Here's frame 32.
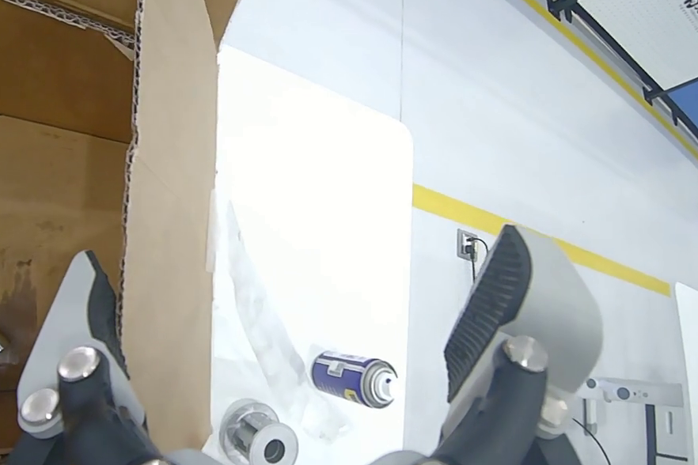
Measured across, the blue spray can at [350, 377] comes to 1.6 inches.
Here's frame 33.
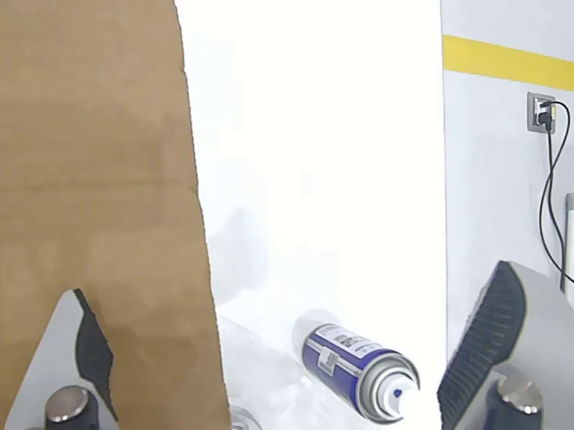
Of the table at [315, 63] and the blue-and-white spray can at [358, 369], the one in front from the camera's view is the blue-and-white spray can.
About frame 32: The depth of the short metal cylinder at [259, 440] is 12.4 inches.
